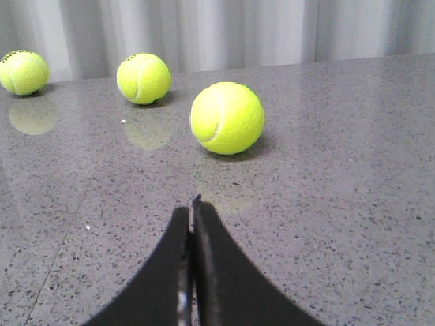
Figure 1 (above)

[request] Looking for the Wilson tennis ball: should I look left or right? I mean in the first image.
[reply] left
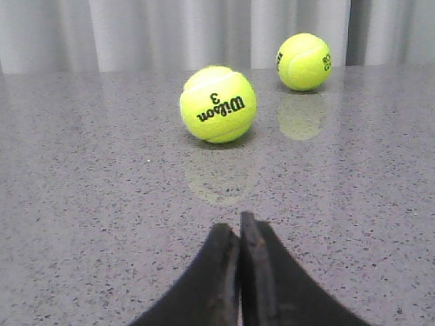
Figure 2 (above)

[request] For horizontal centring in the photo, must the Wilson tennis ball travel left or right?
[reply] left
